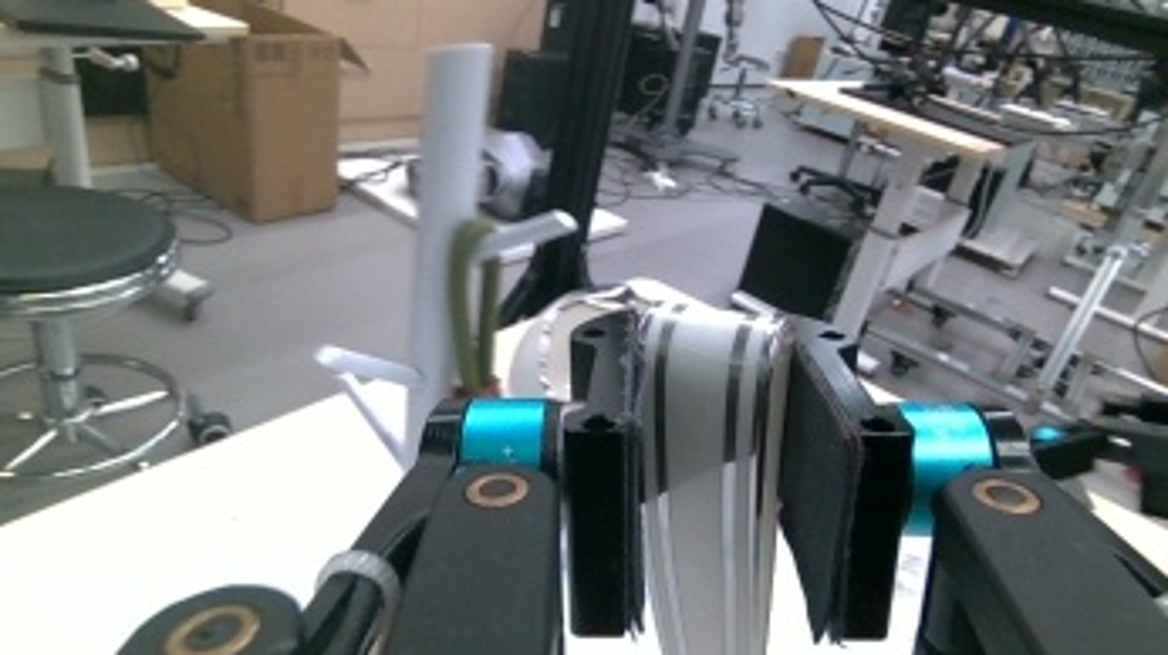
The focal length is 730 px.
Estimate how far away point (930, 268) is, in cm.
266.6
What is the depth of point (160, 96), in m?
2.11
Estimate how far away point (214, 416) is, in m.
1.29
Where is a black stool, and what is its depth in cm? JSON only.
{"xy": [42, 254], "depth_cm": 88.7}
